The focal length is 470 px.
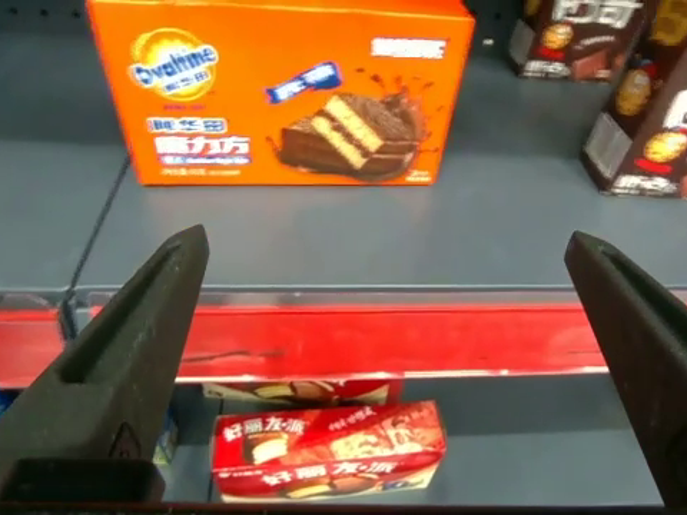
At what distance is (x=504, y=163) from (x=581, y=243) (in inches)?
8.46

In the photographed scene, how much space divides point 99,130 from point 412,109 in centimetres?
20.5

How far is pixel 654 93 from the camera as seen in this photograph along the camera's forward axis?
0.26 meters

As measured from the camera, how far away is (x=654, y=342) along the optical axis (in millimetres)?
84

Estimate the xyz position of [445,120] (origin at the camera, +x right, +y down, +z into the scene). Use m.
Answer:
(0.057, -0.076, 0.258)

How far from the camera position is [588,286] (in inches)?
4.34

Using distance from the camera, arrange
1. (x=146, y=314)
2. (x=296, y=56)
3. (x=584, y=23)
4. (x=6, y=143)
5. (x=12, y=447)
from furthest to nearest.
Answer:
(x=584, y=23), (x=6, y=143), (x=296, y=56), (x=146, y=314), (x=12, y=447)

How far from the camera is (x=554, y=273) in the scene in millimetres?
247

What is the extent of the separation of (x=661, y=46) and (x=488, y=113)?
124 millimetres

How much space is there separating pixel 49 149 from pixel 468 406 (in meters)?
0.58

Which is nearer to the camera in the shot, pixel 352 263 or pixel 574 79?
pixel 352 263

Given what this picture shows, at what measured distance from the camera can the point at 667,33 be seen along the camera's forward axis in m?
0.25

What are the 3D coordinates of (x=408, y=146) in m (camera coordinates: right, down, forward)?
(0.038, -0.064, 0.269)

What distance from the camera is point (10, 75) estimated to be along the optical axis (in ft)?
1.14

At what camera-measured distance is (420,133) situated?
26.3cm

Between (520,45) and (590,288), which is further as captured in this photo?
(520,45)

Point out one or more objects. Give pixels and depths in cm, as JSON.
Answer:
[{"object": "red box", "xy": [329, 444], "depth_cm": 50.8}, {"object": "orange cake box", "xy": [282, 86], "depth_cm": 23.7}]

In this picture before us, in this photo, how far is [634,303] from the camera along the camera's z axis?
3.62 inches
